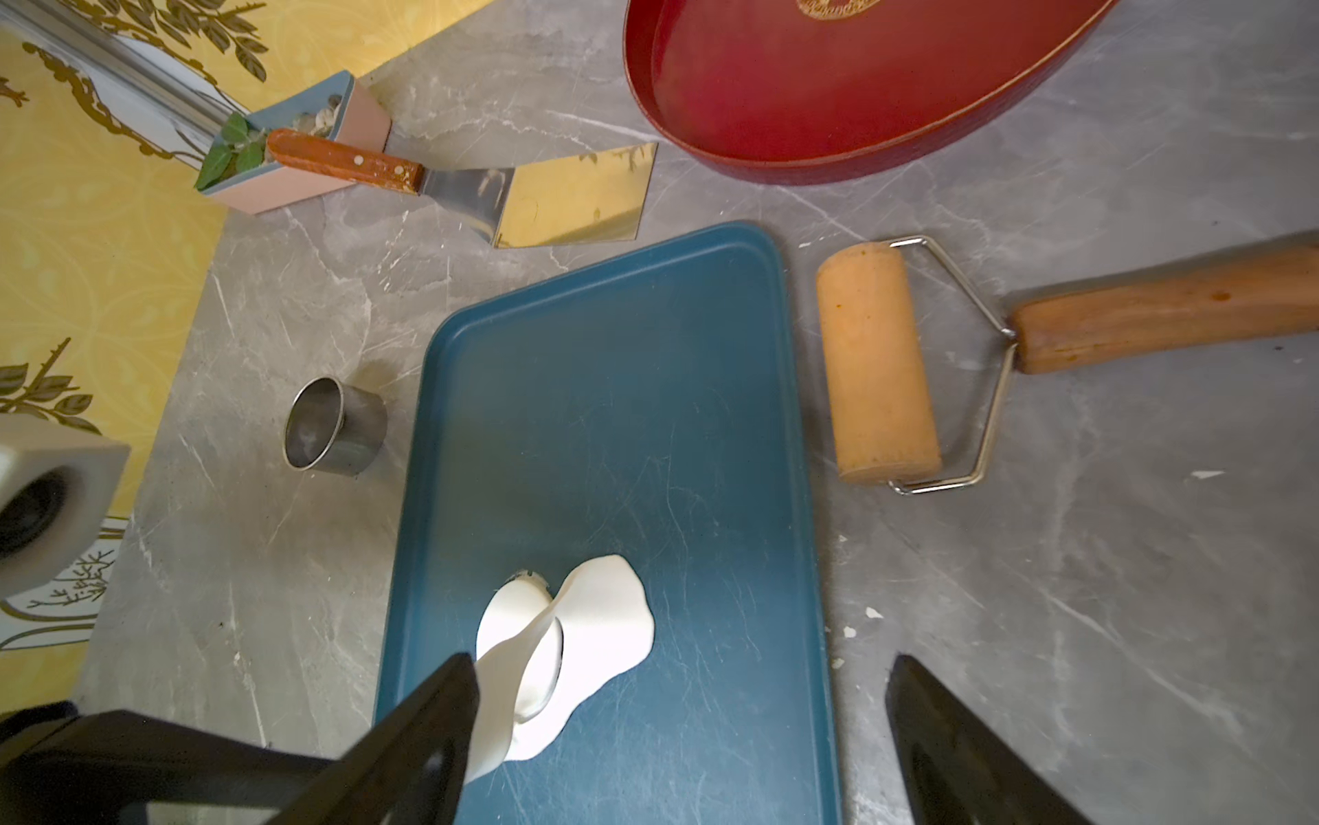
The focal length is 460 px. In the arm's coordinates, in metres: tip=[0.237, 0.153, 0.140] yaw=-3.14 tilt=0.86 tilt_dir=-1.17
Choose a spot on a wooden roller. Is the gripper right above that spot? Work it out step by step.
Wooden roller: pixel (867, 276)
Going straight down, the gripper lands at: (794, 623)
Error right in the picture ~ 0.046 m
Error up in the picture ~ 0.133 m
Picture right, in the arm's axes = (cos(yaw), sin(yaw)) = (cos(-3.14), sin(-3.14)) = (-1.000, -0.002)
Picture up, in the arm's axes = (-sin(yaw), cos(yaw)) = (0.002, -1.000)
Move = error right * picture right + error up * picture up = 0.046 * (-1.000, -0.002) + 0.133 * (0.002, -1.000) = (-0.046, -0.133) m
Goal = tip + move = (0.237, 0.153) + (-0.046, -0.133) = (0.191, 0.020) m
Length of the move = sqrt((-0.046)**2 + (-0.133)**2) = 0.141 m
Lined up (within 0.02 m)? 0.141 >= 0.02, so no
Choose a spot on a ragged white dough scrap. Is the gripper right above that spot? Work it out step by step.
Ragged white dough scrap: pixel (602, 611)
Going straight down, the gripper lands at: (794, 623)
Error right in the picture ~ -0.099 m
Error up in the picture ~ 0.000 m
Picture right, in the arm's axes = (cos(yaw), sin(yaw)) = (cos(-3.14), sin(-3.14)) = (-1.000, -0.002)
Picture up, in the arm's axes = (-sin(yaw), cos(yaw)) = (0.002, -1.000)
Move = error right * picture right + error up * picture up = -0.099 * (-1.000, -0.002) + 0.000 * (0.002, -1.000) = (0.099, 0.000) m
Goal = tip + move = (0.237, 0.153) + (0.099, 0.000) = (0.336, 0.153) m
Length of the move = sqrt(0.099**2 + 0.000**2) = 0.099 m
Lined up (within 0.02 m)? 0.099 >= 0.02, so no
